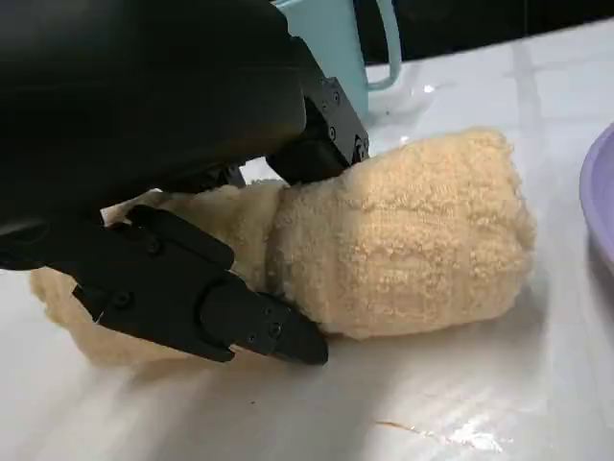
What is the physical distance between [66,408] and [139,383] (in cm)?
3.5

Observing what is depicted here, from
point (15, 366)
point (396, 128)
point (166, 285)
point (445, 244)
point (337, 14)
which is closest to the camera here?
point (166, 285)

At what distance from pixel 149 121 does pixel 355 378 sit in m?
0.104

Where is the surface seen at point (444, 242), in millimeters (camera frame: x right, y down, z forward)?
(37, 3, 104)

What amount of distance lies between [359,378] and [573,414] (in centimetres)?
6.0

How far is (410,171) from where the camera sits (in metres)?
0.112

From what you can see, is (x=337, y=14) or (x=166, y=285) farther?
(x=337, y=14)

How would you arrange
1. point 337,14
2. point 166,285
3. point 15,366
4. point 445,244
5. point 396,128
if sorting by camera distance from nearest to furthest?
point 166,285, point 445,244, point 15,366, point 337,14, point 396,128

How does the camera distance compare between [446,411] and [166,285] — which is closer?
[166,285]

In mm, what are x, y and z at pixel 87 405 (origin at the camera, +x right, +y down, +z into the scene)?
(-96, 75, 160)

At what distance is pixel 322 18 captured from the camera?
0.230 meters

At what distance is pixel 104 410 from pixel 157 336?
0.102m

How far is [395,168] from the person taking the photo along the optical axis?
0.114 meters

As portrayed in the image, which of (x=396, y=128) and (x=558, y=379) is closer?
(x=558, y=379)

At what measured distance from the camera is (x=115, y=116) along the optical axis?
5.7 centimetres

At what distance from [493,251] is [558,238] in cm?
6.5

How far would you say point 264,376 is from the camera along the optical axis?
0.466ft

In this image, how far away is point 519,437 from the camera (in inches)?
3.84

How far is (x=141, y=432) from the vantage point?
0.140 metres

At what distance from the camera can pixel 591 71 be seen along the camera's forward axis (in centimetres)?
25.1

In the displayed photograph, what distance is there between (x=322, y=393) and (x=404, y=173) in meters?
0.078

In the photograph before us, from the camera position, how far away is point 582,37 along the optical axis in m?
0.303

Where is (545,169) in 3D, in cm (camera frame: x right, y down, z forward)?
(11.5, -3.1, 18.4)
